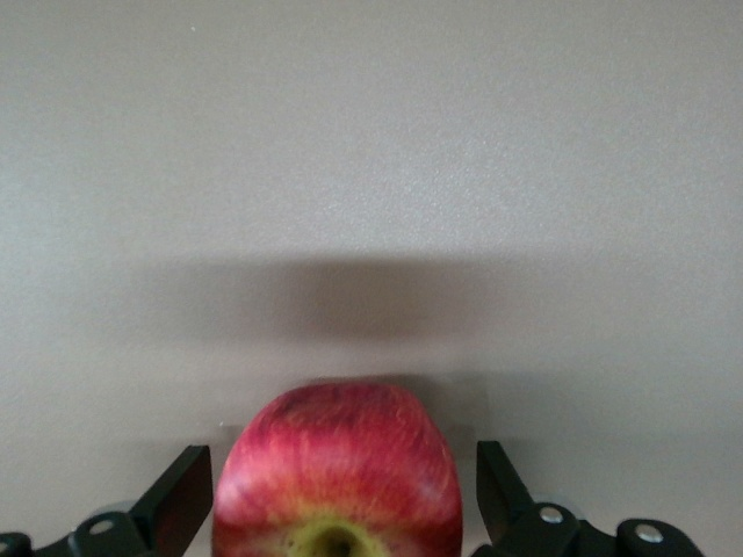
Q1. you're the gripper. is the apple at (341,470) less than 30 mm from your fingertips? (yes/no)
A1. no

